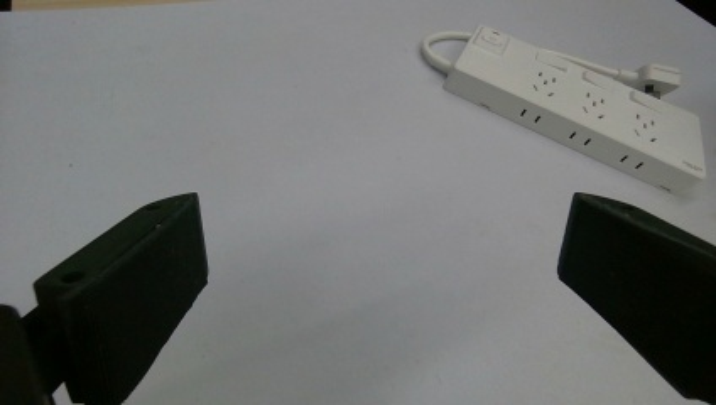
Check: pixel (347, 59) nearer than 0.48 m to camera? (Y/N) Y
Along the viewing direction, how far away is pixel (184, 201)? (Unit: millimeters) 85 mm
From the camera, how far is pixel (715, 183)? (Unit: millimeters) 318 mm
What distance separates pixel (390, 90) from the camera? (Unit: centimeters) 31.1 cm
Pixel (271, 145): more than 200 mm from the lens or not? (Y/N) Y
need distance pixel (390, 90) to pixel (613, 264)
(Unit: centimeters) 25.9 cm
